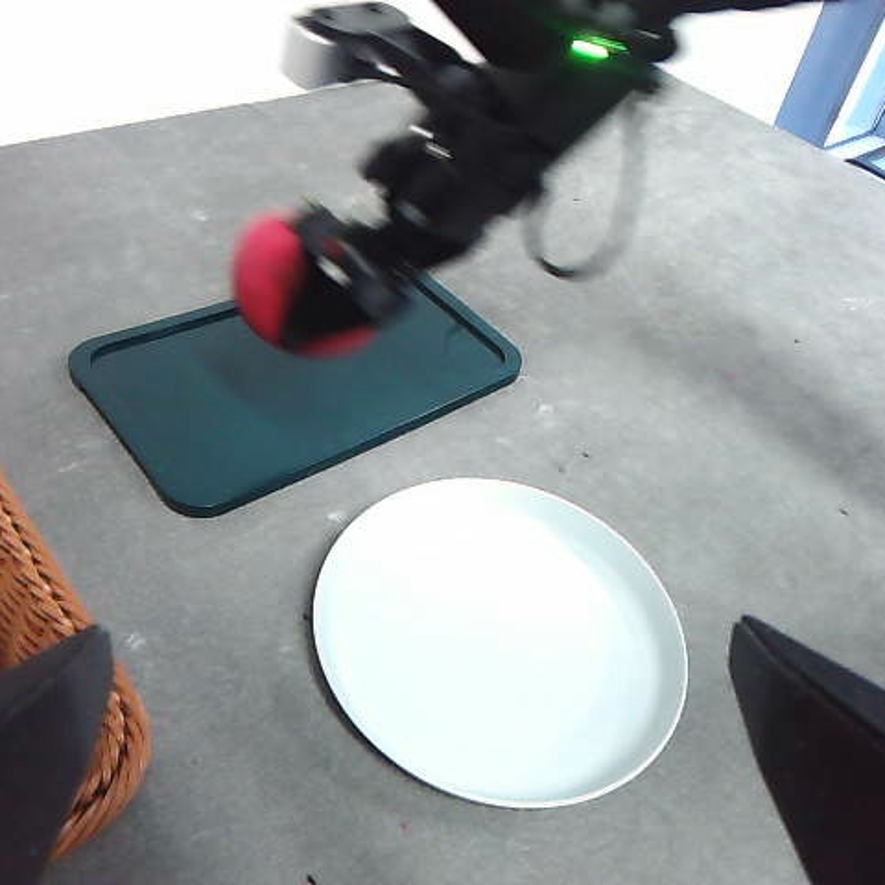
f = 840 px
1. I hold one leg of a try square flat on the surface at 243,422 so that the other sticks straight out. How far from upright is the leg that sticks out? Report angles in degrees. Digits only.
1
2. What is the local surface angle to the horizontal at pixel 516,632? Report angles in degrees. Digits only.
1
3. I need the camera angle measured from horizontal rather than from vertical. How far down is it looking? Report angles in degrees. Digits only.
43
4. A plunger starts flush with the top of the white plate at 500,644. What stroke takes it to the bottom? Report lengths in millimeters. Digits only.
13
